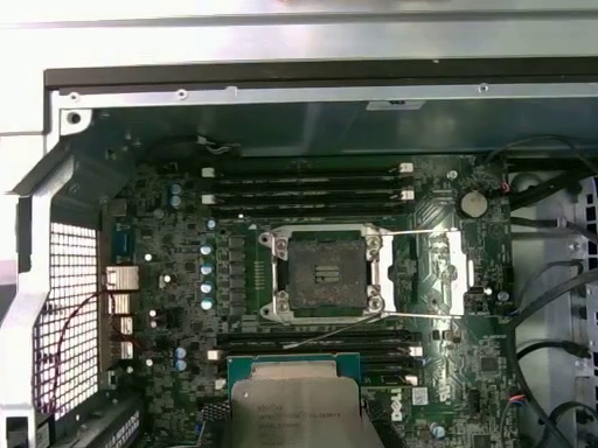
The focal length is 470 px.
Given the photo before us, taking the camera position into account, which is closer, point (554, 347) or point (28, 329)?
point (28, 329)

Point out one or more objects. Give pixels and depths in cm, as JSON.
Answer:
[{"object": "socket", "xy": [320, 274], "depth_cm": 35.5}, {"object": "green motherboard", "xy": [167, 294], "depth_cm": 34.9}]

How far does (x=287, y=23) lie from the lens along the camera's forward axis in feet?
1.292

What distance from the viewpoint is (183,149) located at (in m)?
0.328

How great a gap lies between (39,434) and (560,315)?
0.374 m

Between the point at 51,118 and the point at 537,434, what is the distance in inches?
15.82

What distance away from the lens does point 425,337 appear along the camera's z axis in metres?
0.357

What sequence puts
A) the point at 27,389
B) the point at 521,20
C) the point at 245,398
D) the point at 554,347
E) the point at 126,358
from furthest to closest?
the point at 521,20, the point at 554,347, the point at 126,358, the point at 27,389, the point at 245,398

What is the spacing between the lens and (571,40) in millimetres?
401

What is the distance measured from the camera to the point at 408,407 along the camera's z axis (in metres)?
0.352

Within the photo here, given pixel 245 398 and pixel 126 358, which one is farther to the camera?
pixel 126 358

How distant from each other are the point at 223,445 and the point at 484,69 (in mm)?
192

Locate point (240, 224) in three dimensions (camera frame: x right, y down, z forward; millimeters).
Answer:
(-46, 1, 356)

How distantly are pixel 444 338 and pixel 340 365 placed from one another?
219 millimetres

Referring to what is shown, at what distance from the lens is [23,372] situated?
19.6 centimetres

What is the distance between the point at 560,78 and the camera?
221 millimetres

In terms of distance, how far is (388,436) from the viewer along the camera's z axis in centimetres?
12.7

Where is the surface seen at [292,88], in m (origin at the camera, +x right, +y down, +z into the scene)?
(-0.003, -0.062, 0.213)
